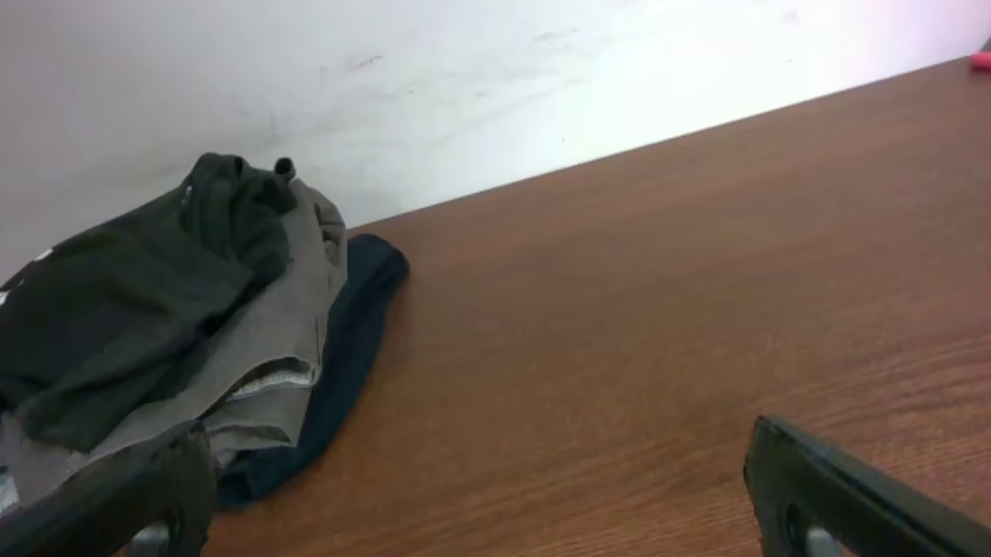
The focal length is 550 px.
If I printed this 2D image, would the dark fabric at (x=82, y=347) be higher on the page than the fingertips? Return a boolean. true
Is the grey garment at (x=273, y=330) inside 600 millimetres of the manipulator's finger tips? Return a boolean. true
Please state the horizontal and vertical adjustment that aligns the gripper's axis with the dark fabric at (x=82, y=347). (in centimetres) left 22.3; down 10.9
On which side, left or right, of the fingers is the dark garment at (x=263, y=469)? left
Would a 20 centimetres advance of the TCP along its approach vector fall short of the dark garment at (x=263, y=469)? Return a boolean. false
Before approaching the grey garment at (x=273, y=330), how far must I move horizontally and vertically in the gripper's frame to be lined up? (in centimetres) left 12.0; down 10.6
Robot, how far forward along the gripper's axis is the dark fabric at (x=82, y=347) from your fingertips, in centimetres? 17.8
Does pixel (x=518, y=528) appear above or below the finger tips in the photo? below
